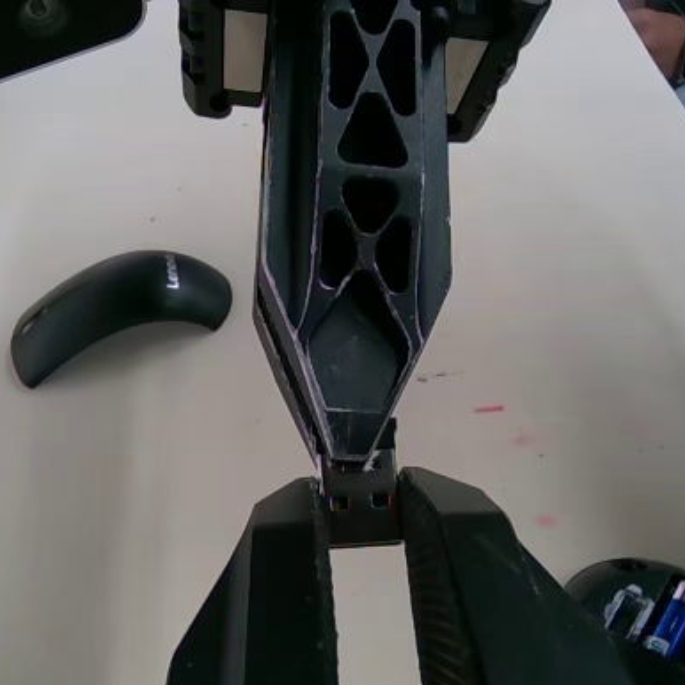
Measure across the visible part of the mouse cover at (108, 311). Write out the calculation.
Physical size: about 10.9 cm
Endpoints: (11, 342), (222, 275)
Size in the image = sqrt((222 - 11)^2 + (342 - 275)^2) = 221 px
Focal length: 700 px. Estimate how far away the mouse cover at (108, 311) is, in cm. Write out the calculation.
Depth = focal length * physical size / size in the image = 700 * 10.9 / 221 = 34.5 cm
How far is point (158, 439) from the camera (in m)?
0.307
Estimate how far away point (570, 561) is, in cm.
24.0
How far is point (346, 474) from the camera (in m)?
0.101
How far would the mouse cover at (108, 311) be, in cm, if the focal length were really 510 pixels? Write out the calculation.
Depth = focal length * physical size / size in the image = 510 * 10.9 / 221 = 25.2 cm
